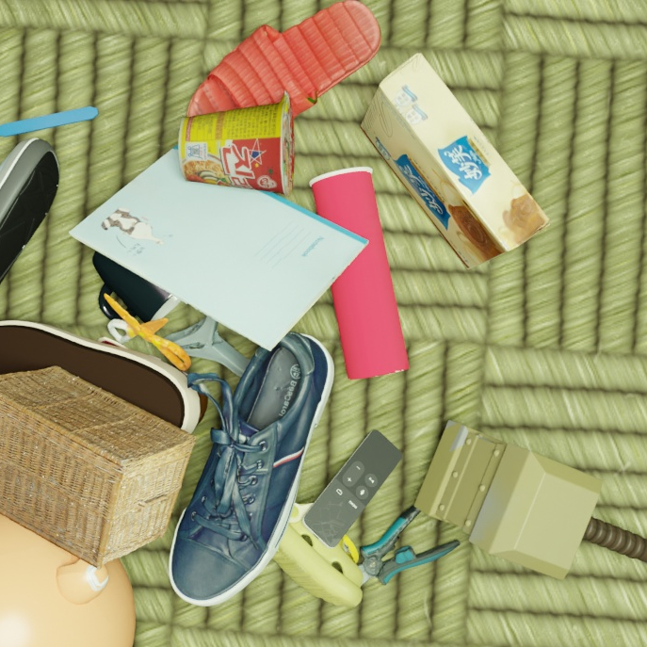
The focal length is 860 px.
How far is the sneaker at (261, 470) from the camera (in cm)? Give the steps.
Edges: (258, 349), (232, 596)
Real size across the line of sight ~ 24.3 cm
Apparent size = sqrt((258 - 232)**2 + (596 - 349)**2) = 248 px
Depth = focal length * real size / apparent size = 860 * 24.3 / 248 = 84.3 cm
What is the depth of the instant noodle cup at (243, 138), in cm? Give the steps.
Edges: (177, 145), (294, 145)
Real size across the line of sight ~ 12.2 cm
Apparent size = 294 - 177 = 117 px
Depth = focal length * real size / apparent size = 860 * 12.2 / 117 = 89.7 cm
